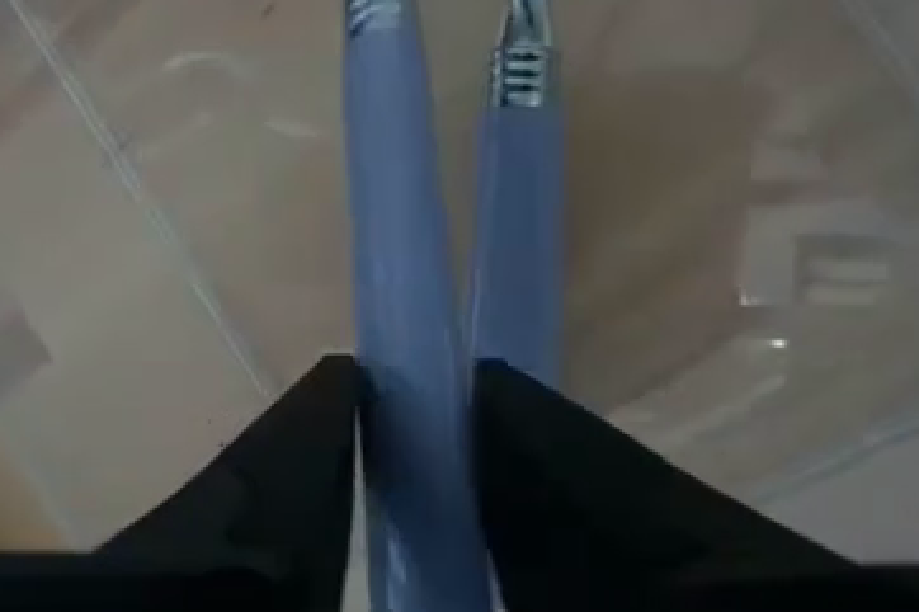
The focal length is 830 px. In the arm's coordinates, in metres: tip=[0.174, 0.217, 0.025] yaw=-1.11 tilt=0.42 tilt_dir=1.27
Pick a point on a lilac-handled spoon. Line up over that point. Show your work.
Lilac-handled spoon: at (531, 128)
Spot straight below the gripper: (426, 405)
Error right in the image ≈ 0.011 m
Error up in the image ≈ 0.038 m
Image right, in the arm's axes = (cos(yaw), sin(yaw)) = (cos(-1.11), sin(-1.11)) = (0.445, -0.896)
Image up, in the arm's axes = (-sin(yaw), cos(yaw)) = (0.896, 0.445)
Move = error right × image right + error up × image up = 0.011 × (0.445, -0.896) + 0.038 × (0.896, 0.445) = (0.039, 0.007) m
Goal = tip + move = (0.174, 0.217) + (0.039, 0.007) = (0.213, 0.224) m
Distance to move = √(0.039² + 0.007²) = 0.040 m
Lined up to begin with (within 0.02 m)? 0.040 ≥ 0.02, so no
